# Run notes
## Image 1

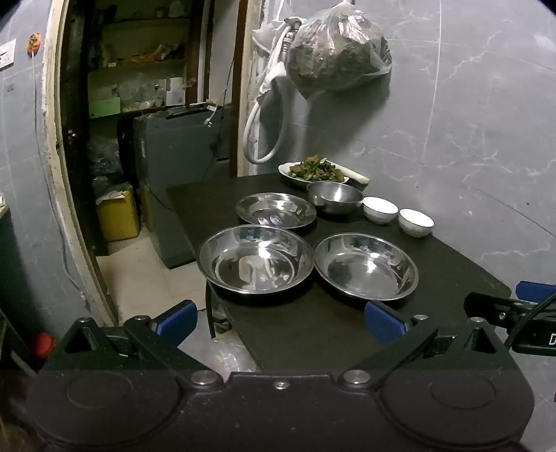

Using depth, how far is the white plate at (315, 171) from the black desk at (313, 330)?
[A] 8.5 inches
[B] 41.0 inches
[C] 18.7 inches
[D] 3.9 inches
[C] 18.7 inches
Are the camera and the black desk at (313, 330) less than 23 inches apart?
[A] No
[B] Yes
[B] Yes
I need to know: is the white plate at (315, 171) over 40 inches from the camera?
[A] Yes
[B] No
[B] No
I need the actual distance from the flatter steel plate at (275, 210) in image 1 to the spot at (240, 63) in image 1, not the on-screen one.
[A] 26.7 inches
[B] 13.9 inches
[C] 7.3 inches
[A] 26.7 inches
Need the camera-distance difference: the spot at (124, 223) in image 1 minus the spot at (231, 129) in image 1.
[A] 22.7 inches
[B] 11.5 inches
[A] 22.7 inches
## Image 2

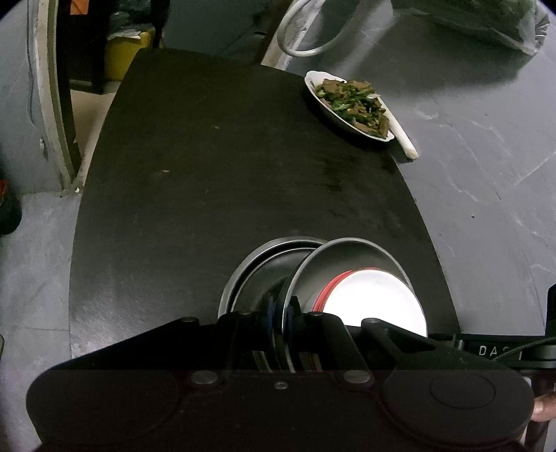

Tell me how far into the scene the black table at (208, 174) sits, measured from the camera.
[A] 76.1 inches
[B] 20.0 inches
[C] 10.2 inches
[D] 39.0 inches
[C] 10.2 inches
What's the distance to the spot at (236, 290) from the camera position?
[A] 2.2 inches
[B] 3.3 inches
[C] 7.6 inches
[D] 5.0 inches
[C] 7.6 inches
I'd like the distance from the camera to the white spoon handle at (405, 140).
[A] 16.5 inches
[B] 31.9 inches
[A] 16.5 inches
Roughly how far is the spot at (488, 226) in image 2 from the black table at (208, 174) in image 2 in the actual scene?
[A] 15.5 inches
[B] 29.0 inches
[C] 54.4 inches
[A] 15.5 inches
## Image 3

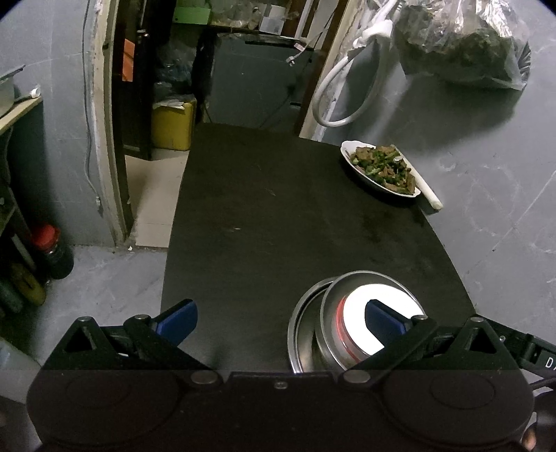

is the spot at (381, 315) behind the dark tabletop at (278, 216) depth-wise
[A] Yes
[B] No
[B] No
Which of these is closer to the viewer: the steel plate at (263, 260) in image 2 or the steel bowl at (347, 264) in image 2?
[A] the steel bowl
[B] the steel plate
[A] the steel bowl
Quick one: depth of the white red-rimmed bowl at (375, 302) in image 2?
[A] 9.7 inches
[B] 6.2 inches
[B] 6.2 inches
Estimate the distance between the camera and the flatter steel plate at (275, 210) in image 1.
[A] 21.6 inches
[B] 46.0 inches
[A] 21.6 inches
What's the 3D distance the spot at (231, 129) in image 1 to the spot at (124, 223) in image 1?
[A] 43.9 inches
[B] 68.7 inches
[A] 43.9 inches
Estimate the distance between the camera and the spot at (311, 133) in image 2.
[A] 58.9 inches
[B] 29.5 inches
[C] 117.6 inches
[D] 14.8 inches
[D] 14.8 inches
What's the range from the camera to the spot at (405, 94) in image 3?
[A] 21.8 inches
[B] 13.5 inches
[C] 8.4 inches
[A] 21.8 inches
